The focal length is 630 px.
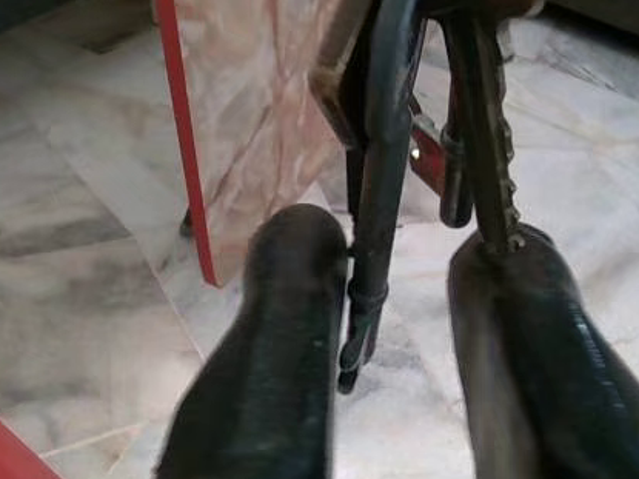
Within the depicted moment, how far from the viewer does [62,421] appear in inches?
33.44

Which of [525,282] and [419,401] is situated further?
[419,401]

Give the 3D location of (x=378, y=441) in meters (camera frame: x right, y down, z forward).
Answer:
(0.081, 0.280, 0.864)

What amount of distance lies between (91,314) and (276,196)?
0.38 metres

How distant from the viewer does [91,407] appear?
86.5 cm

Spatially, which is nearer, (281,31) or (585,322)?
(585,322)

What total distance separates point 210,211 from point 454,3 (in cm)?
57.8

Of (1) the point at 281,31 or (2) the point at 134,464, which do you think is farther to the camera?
(2) the point at 134,464

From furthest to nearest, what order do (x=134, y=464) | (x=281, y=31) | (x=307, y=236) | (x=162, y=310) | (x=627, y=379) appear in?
(x=162, y=310) → (x=134, y=464) → (x=281, y=31) → (x=307, y=236) → (x=627, y=379)

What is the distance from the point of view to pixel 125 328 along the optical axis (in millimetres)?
948

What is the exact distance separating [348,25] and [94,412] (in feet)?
2.90

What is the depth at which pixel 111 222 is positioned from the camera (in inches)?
42.60

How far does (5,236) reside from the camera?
1.05 meters

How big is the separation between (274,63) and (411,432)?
0.54 metres

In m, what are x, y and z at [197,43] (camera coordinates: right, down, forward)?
(-0.101, -0.161, 0.520)

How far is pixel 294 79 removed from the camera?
2.327 ft

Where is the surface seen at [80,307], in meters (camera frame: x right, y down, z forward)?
(-0.362, 0.104, 0.966)

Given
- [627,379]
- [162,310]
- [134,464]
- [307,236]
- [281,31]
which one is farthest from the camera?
[162,310]

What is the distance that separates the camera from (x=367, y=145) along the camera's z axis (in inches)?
3.18

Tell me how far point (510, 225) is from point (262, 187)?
0.65 m

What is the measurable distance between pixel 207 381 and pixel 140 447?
2.748 feet

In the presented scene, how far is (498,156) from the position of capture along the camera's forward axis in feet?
0.27

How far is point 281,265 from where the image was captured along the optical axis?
84mm
